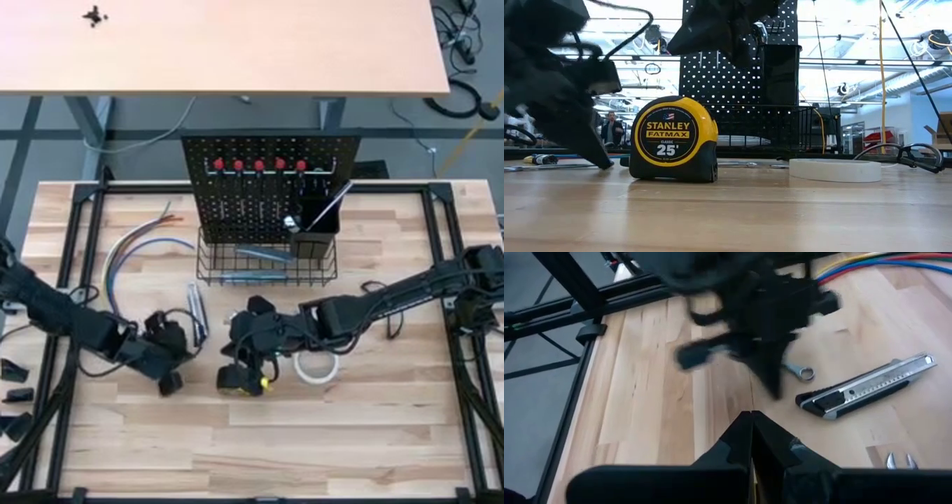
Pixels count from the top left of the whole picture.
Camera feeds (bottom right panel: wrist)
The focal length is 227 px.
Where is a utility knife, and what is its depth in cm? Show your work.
Position in the image: (869, 387)
Edge pixels: (807, 410), (935, 362)
Apparent span = sqrt((935 - 807)^2 + (410 - 362)^2) = 137 px
True span: about 14.5 cm
Distance = focal length * true span / apparent span = 227 * 14.5 / 137 = 24.0 cm
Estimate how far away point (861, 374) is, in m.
0.265
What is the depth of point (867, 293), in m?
0.329
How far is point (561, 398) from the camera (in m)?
1.568
